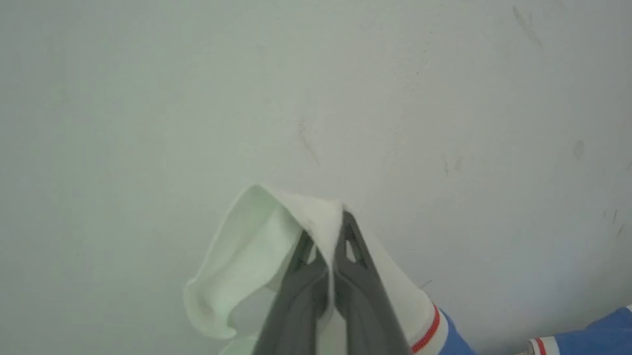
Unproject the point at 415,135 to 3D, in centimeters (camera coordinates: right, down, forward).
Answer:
(5.7, -2.4, 18.2)

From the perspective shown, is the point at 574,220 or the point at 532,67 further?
the point at 574,220

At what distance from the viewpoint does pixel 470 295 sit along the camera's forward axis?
0.238 meters

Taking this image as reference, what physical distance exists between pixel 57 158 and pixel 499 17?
0.239 m

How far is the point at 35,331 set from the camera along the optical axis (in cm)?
21.6

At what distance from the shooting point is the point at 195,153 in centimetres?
17.6

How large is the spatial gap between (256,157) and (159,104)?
53 mm

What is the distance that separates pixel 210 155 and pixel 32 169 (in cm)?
9.0

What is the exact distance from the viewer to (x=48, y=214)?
0.602 ft

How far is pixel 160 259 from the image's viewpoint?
20.1 centimetres

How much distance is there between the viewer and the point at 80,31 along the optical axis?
0.149 metres

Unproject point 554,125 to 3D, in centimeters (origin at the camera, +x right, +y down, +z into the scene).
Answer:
(14.7, -3.2, 18.7)

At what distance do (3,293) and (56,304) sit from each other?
0.030 metres

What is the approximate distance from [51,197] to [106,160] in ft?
0.128

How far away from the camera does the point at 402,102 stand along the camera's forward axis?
0.569 feet

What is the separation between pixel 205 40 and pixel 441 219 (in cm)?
17.1

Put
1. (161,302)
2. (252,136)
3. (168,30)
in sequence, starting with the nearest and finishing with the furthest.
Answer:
(168,30), (252,136), (161,302)

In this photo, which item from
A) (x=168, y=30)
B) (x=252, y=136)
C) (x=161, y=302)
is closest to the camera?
(x=168, y=30)

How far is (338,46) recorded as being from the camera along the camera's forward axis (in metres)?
0.160

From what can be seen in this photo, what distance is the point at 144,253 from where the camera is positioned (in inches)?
7.81

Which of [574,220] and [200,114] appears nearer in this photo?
[200,114]

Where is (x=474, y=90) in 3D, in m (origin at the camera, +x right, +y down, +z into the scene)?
(0.088, -0.049, 0.174)

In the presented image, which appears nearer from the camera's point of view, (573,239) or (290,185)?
(290,185)
